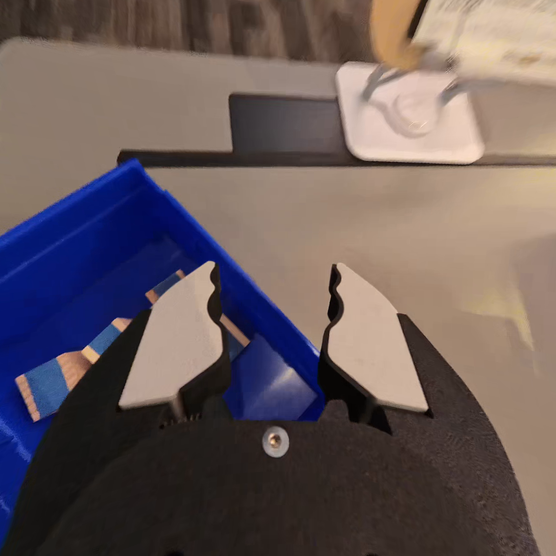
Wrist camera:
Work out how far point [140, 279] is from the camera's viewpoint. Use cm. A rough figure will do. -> 25 cm from the camera.
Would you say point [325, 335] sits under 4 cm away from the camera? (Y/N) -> N
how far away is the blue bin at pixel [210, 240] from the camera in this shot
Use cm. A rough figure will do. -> Roughly 17 cm.
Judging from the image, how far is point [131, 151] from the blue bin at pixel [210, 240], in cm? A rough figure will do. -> The distance is about 21 cm.
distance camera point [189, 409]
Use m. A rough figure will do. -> Estimated at 0.06 m.
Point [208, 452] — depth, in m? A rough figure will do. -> Its depth is about 0.05 m.
